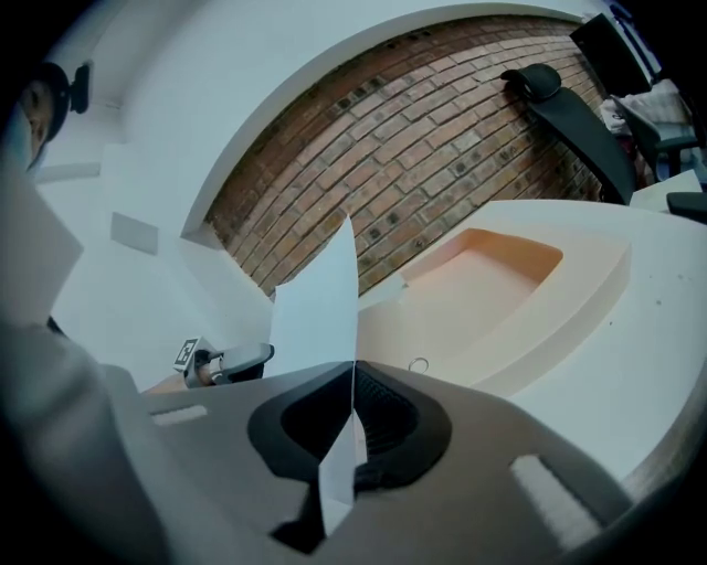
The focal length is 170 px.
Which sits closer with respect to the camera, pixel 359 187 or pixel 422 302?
pixel 422 302

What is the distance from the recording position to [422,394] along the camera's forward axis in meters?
0.062

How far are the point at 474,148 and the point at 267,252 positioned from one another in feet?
2.731

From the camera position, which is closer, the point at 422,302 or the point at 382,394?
the point at 382,394

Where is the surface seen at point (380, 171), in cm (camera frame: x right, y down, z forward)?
(7.9, -34.0, 47.2)

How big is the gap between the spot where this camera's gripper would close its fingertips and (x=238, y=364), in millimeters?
187

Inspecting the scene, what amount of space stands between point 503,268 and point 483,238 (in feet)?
0.294

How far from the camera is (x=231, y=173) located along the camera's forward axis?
507mm

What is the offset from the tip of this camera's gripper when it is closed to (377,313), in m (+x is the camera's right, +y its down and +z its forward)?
(0.063, 0.038, 0.319)

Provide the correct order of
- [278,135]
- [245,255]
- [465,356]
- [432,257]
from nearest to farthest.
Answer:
[465,356], [432,257], [278,135], [245,255]

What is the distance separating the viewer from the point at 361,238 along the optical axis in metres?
0.552

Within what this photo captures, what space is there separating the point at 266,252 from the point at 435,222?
62.6cm

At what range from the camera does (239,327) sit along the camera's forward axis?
1.672 feet

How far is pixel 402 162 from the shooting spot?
1.489 feet

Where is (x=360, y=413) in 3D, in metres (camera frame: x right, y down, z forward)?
(0.003, 0.089, 0.093)

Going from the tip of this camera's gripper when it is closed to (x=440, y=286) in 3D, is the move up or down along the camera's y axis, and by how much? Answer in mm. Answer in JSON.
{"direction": "up", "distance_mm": 38}

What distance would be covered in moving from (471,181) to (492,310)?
48.4 centimetres

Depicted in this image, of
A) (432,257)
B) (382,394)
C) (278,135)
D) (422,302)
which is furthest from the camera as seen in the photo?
(278,135)

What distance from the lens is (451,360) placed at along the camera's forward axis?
18.1cm

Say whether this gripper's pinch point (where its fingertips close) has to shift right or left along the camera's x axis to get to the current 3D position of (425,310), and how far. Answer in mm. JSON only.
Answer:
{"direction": "right", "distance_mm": 139}

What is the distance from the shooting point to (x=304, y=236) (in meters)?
0.571

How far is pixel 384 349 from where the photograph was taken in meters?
0.293

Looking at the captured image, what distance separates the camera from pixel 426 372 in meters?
0.191

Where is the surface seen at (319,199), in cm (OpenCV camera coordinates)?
(-12.0, -26.8, 52.3)

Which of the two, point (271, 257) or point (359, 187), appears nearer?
point (359, 187)

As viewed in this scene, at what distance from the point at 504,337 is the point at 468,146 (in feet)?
1.962

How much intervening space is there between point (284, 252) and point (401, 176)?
19.20 inches
